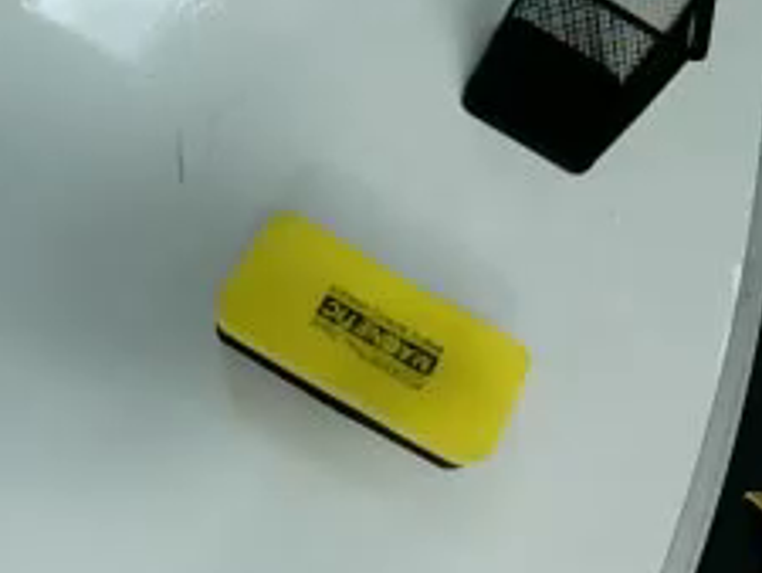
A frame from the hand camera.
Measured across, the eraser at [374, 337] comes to 5.1 cm.
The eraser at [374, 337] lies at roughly 24.3 cm from the camera.
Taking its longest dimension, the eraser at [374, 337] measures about 11.1 cm.
